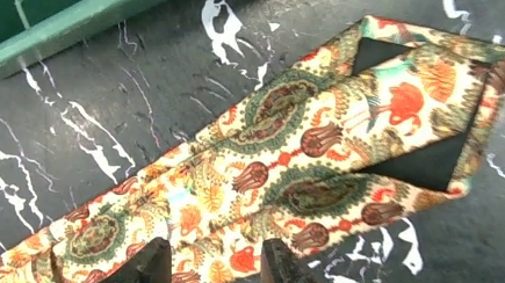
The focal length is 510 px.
Looking at this photo, what's the depth of the cloth at (287, 171)? Round it. Roughly 21 centimetres.
Would the gripper have to move left or right to meet the cloth at (287, 171)? Right.
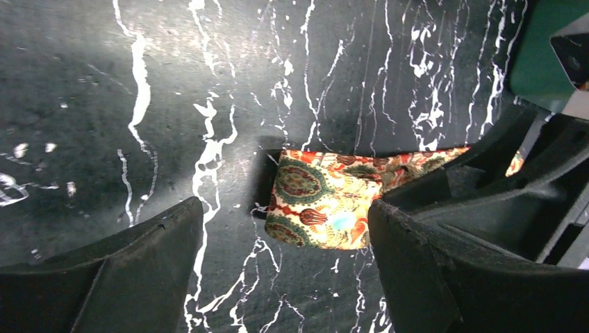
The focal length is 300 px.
Looking at this photo, what's the depth of the cloth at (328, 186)? Round it. Roughly 19 centimetres.
Would the gripper have to move left or right to meet the cloth? Right.
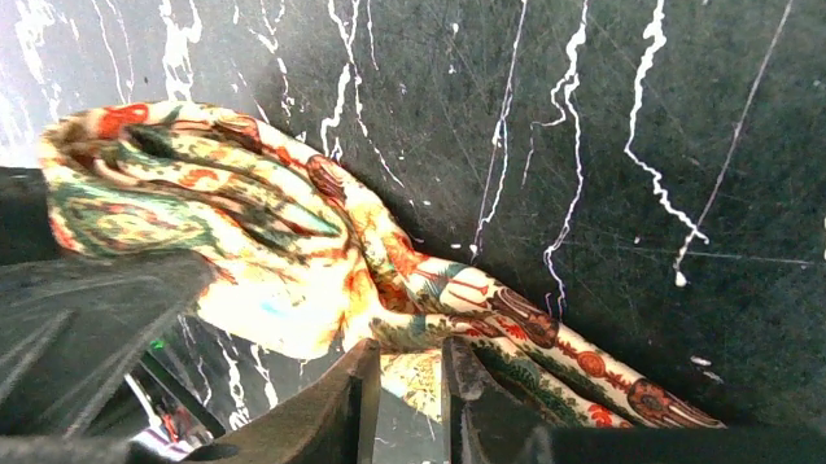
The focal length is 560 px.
Looking at this photo, what's the depth of the cloth at (174, 174)? Round it. Roughly 14 centimetres.
Would the gripper have to move left or right to meet the cloth at (174, 174)? Left.
